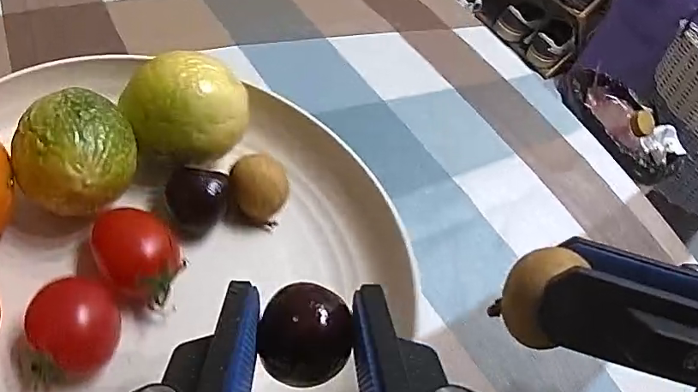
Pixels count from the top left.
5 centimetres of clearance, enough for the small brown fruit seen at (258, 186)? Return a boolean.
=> True
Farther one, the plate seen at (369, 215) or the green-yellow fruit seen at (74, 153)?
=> The plate.
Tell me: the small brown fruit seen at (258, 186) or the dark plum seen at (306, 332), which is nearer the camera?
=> The dark plum.
